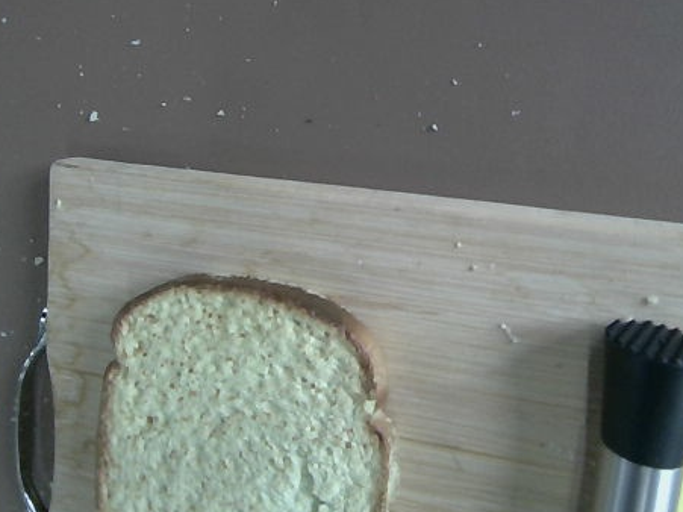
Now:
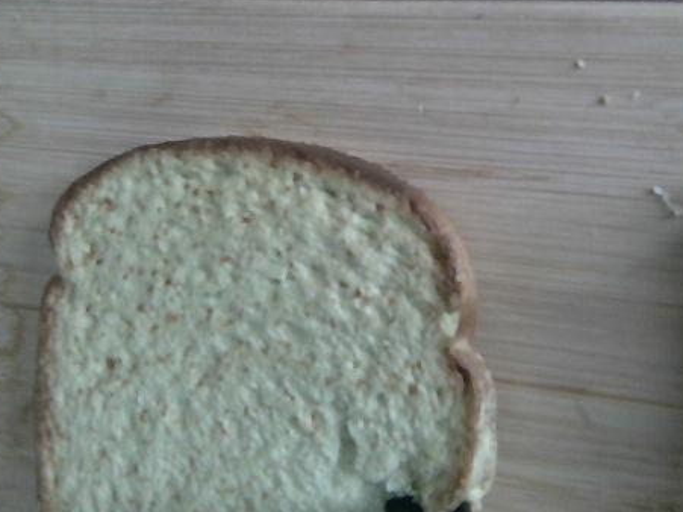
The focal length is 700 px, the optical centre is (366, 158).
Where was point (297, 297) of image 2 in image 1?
[275, 386]
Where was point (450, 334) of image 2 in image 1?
[370, 412]
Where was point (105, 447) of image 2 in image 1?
[144, 474]
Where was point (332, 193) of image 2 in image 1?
[297, 323]
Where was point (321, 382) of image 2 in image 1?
[290, 439]
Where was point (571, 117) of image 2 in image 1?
[452, 276]
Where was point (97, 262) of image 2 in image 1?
[143, 355]
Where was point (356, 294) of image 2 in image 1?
[312, 386]
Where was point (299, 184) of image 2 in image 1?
[276, 315]
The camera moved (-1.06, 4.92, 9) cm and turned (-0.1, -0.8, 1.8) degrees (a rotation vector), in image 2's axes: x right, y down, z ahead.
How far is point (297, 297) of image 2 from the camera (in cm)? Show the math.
Same point in image 1: (275, 386)
Lens distortion: small
Without the rotation = (275, 386) rotated by (0.1, 0.8, -1.8) degrees = (292, 387)
Shift in y = 387 - 297 = 90 px
Pixels from centre = 387 - 158 = 229 px
Depth = (focal length · move down - pixels from centre · move ahead) / shift = (700 · 4.92 - 229 · 9) / 90 = (3444 - 2061) / 90 = 1383 / 90 = 15.4 cm
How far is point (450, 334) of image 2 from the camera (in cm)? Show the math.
Same point in image 1: (370, 412)
Lens distortion: small
Without the rotation = (370, 412) rotated by (0.1, 0.8, -1.8) degrees = (388, 410)
Shift in y = 410 - 334 = 76 px
Pixels from centre = 410 - 158 = 252 px
Depth = (focal length · move down - pixels from centre · move ahead) / shift = (700 · 4.92 - 252 · 9) / 76 = (3444 - 2268) / 76 = 1176 / 76 = 15.5 cm
